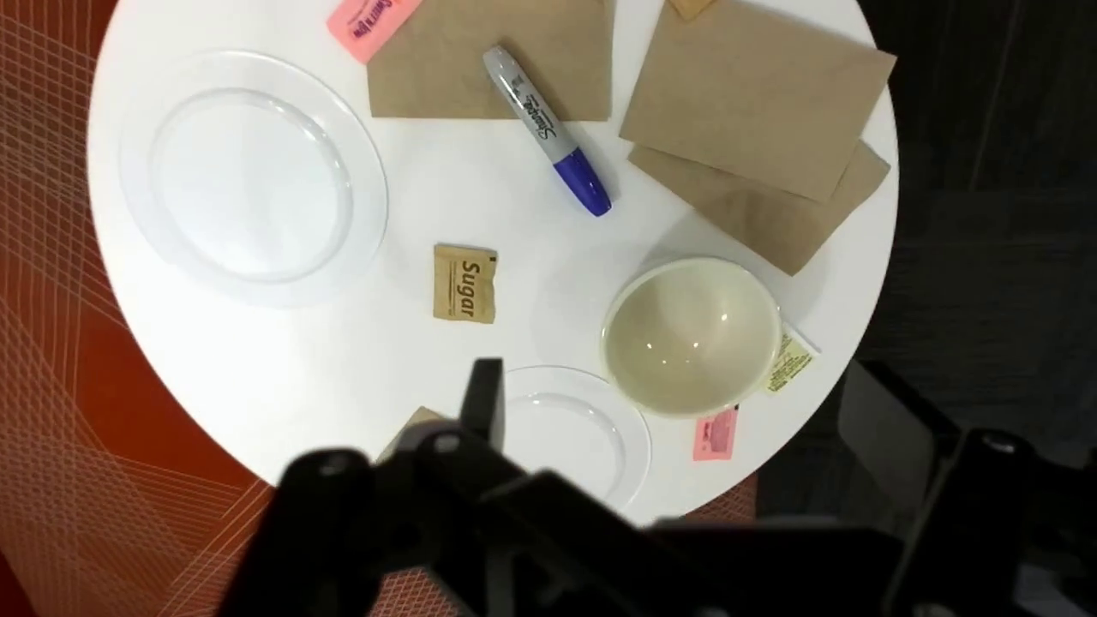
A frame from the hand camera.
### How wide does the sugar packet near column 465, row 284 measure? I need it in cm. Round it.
about 5 centimeters

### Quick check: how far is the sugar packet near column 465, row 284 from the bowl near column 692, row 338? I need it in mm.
about 190 millimeters

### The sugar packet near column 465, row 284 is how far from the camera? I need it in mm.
about 493 millimeters

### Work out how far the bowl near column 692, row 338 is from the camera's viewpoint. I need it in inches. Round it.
about 20 inches

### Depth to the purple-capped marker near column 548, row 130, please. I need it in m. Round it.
about 0.43 meters

